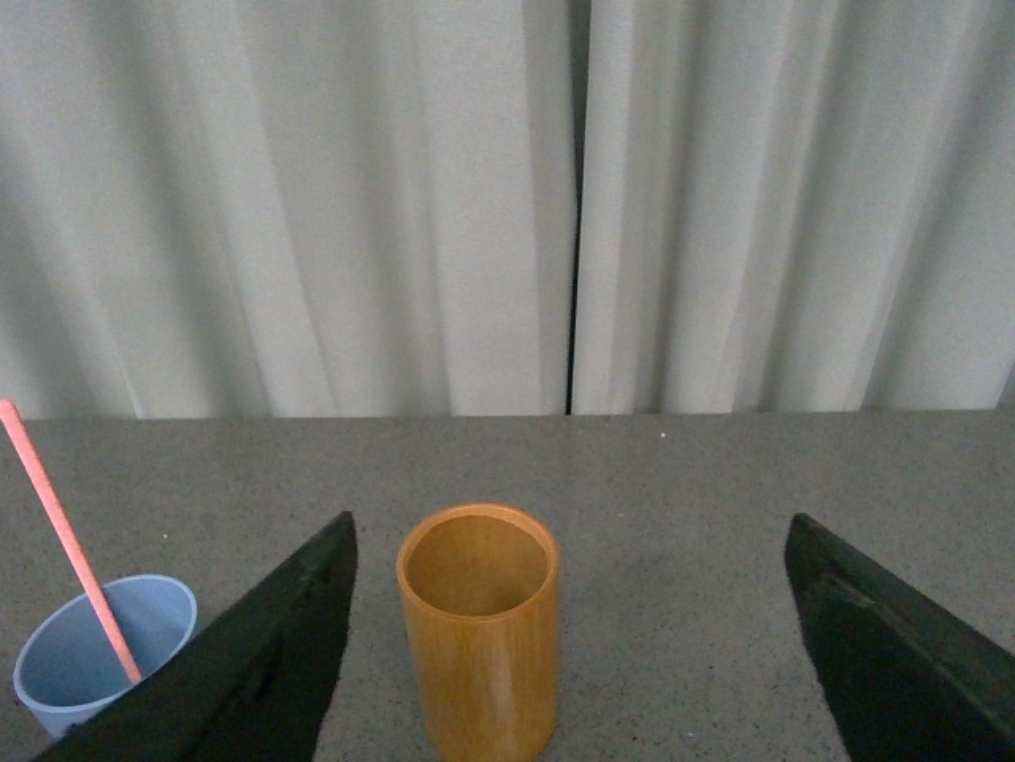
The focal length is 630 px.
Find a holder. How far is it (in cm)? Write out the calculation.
Position in the image: (478, 627)
Endpoints: (408, 632), (559, 632)
Size in the image = 559 - 408 = 151 px
True size: about 7.3 cm
Depth = focal length * true size / size in the image = 630 * 7.3 / 151 = 30.5 cm
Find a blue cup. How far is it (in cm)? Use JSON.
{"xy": [100, 643], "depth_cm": 34.1}
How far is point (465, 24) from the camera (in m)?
0.48
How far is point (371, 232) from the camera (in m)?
0.59
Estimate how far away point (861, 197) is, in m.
0.56
